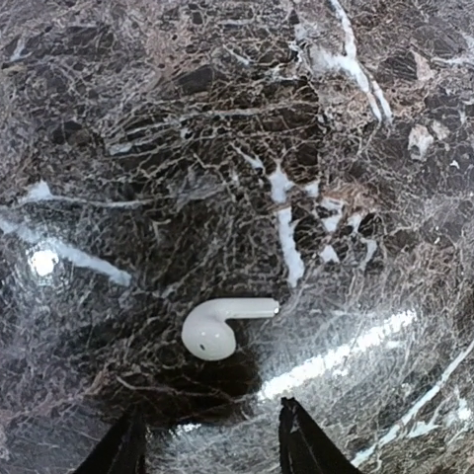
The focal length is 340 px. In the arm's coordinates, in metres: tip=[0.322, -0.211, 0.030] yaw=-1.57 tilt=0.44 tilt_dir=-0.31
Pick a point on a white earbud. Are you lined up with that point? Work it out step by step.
White earbud: pixel (208, 338)
Spot straight below the gripper: (207, 395)
Gap right in the image ≈ -0.001 m
Gap up in the image ≈ 0.025 m
Image right, in the arm's axes = (cos(yaw), sin(yaw)) = (cos(-1.57), sin(-1.57)) = (0.001, -1.000)
Image up, in the arm's axes = (-sin(yaw), cos(yaw)) = (1.000, 0.001)
Move = gap right · image right + gap up · image up = -0.001 · (0.001, -1.000) + 0.025 · (1.000, 0.001) = (0.025, 0.001) m
Goal = tip + move = (0.322, -0.211) + (0.025, 0.001) = (0.347, -0.210) m
Distance to move = √(0.025² + 0.001²) = 0.025 m
Lined up (within 0.02 m)? 0.025 ≥ 0.02, so no
